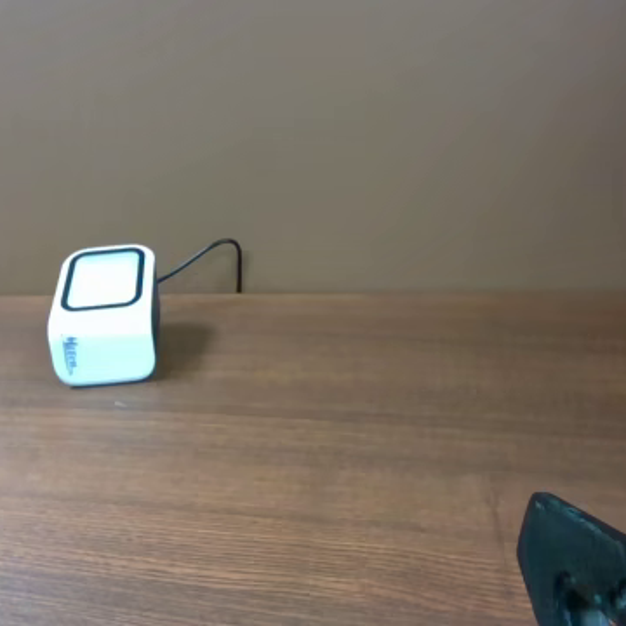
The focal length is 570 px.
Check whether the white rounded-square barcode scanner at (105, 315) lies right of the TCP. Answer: No
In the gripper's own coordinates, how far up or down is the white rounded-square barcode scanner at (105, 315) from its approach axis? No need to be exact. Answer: 13 cm down
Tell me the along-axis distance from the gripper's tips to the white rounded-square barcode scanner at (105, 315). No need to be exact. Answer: 36 cm
